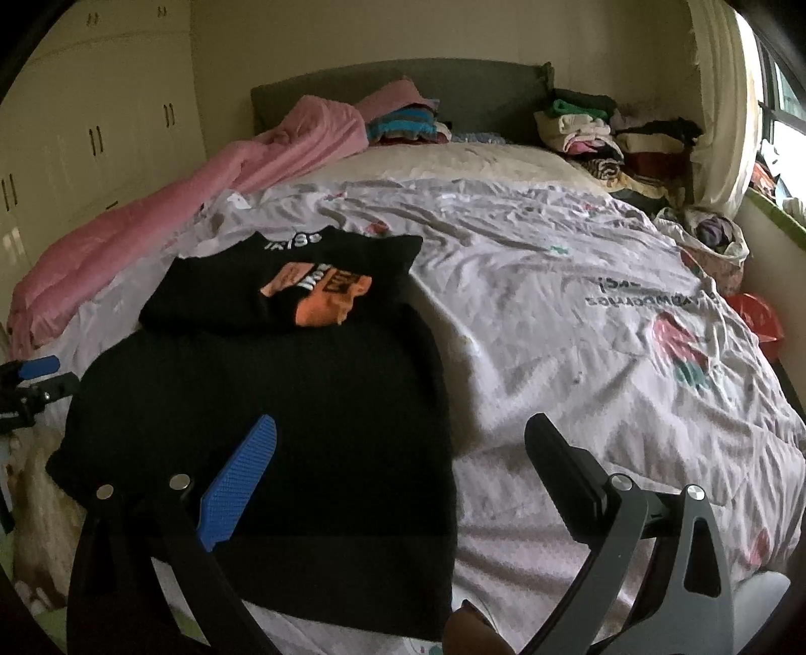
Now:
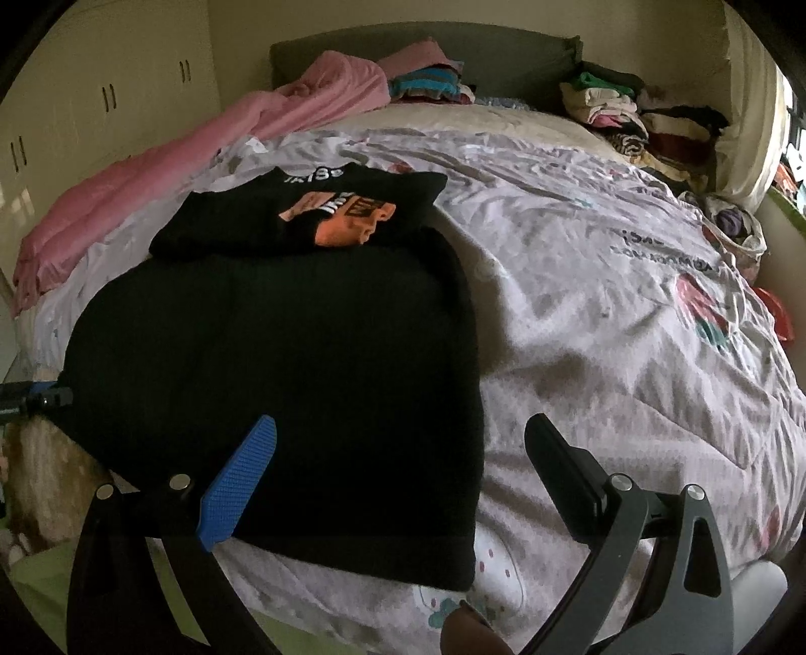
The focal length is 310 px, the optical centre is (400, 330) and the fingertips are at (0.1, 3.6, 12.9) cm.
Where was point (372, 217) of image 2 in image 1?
[349, 293]
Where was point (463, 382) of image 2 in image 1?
[436, 466]
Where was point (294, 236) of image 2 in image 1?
[276, 315]
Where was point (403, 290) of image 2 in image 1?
[379, 376]
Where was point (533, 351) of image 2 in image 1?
[500, 434]
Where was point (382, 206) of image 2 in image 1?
[358, 280]
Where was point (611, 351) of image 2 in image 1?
[578, 423]
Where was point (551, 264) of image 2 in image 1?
[525, 329]
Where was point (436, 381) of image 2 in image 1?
[411, 467]
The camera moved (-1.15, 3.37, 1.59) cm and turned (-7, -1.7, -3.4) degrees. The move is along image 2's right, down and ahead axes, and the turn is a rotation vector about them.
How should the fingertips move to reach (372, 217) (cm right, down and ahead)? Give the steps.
In image 1: (349, 293)
Lens distortion: too large to triangulate
Depth by eye ≈ 28.7 cm
Right of the camera ≈ -2.7 cm
Down from the camera ≈ -11.0 cm
From the fingertips = (right, down, depth) - fingertips = (-2.7, -11.0, 28.7) - (0.1, 3.6, 12.9) = (-2.8, -14.6, 15.8) cm
Would closing now pinch that exact spot? no
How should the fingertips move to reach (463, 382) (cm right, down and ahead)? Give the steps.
In image 1: (436, 466)
Lens distortion: too large to triangulate
Depth by eye ≈ 16.5 cm
Right of the camera = (x - centre x) · depth / focal length = (463 - 400) · 16.5 / 310 = 3.4 cm
Down from the camera = (y - centre y) · depth / focal length = (382 - 330) · 16.5 / 310 = 2.8 cm
From the fingertips = (right, down, depth) - fingertips = (3.4, 2.8, 16.5) - (0.1, 3.6, 12.9) = (3.3, -0.8, 3.6) cm
Would closing now pinch that exact spot? no
